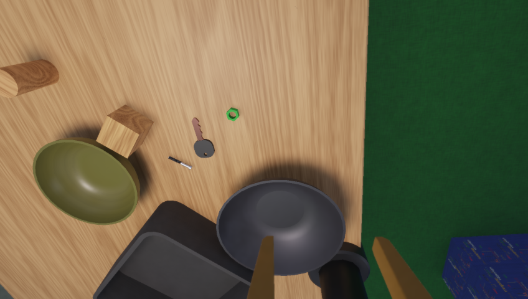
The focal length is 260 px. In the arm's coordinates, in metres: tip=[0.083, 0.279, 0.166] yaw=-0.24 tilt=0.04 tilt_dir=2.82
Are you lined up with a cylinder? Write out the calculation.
Cylinder: pixel (27, 77)
Going straight down, the gripper lands at: (294, 80)
Offset right in the picture ≈ -0.261 m
Offset up in the picture ≈ 0.011 m
Picture right, in the arm's axes = (cos(yaw), sin(yaw)) = (cos(-0.24), sin(-0.24)) = (0.971, -0.238)
Picture up, in the arm's axes = (-sin(yaw), cos(yaw)) = (0.238, 0.971)
Move = offset right × picture right + offset up × picture up = -0.261 × (0.971, -0.238) + 0.011 × (0.238, 0.971) = (-0.251, 0.073) m
Goal = tip + move = (0.083, 0.279) + (-0.251, 0.073) = (-0.168, 0.352) m
Length of the move = √((-0.251)² + 0.073²) = 0.261 m
Lined up (within 0.02 m)? 0.261 ≥ 0.02, so no
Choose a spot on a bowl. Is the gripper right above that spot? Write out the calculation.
Bowl: pixel (285, 218)
Going straight down, the gripper lands at: (294, 80)
Offset right in the picture ≈ -0.005 m
Offset up in the picture ≈ -0.190 m
Picture right, in the arm's axes = (cos(yaw), sin(yaw)) = (cos(-0.24), sin(-0.24)) = (0.971, -0.238)
Picture up, in the arm's axes = (-sin(yaw), cos(yaw)) = (0.238, 0.971)
Move = offset right × picture right + offset up × picture up = -0.005 × (0.971, -0.238) + (-0.190) × (0.238, 0.971) = (-0.050, -0.183) m
Goal = tip + move = (0.083, 0.279) + (-0.050, -0.183) = (0.033, 0.096) m
Length of the move = √((-0.050)² + (-0.183)²) = 0.190 m
Lined up (within 0.02 m)? 0.190 ≥ 0.02, so no
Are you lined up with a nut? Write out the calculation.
Nut: pixel (230, 116)
Going straight down, the gripper lands at: (294, 80)
Offset right in the picture ≈ -0.071 m
Offset up in the picture ≈ -0.041 m
Picture right, in the arm's axes = (cos(yaw), sin(yaw)) = (cos(-0.24), sin(-0.24)) = (0.971, -0.238)
Picture up, in the arm's axes = (-sin(yaw), cos(yaw)) = (0.238, 0.971)
Move = offset right × picture right + offset up × picture up = -0.071 × (0.971, -0.238) + (-0.041) × (0.238, 0.971) = (-0.079, -0.023) m
Goal = tip + move = (0.083, 0.279) + (-0.079, -0.023) = (0.004, 0.256) m
Length of the move = √((-0.079)² + (-0.023)²) = 0.082 m
Lined up (within 0.02 m)? 0.082 ≥ 0.02, so no
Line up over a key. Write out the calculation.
Key: pixel (202, 142)
Going straight down, the gripper lands at: (294, 80)
Offset right in the picture ≈ -0.108 m
Offset up in the picture ≈ -0.075 m
Picture right, in the arm's axes = (cos(yaw), sin(yaw)) = (cos(-0.24), sin(-0.24)) = (0.971, -0.238)
Picture up, in the arm's axes = (-sin(yaw), cos(yaw)) = (0.238, 0.971)
Move = offset right × picture right + offset up × picture up = -0.108 × (0.971, -0.238) + (-0.075) × (0.238, 0.971) = (-0.123, -0.047) m
Goal = tip + move = (0.083, 0.279) + (-0.123, -0.047) = (-0.040, 0.232) m
Length of the move = √((-0.123)² + (-0.047)²) = 0.132 m
Lined up already (within 0.02 m)? 0.132 ≥ 0.02, so no
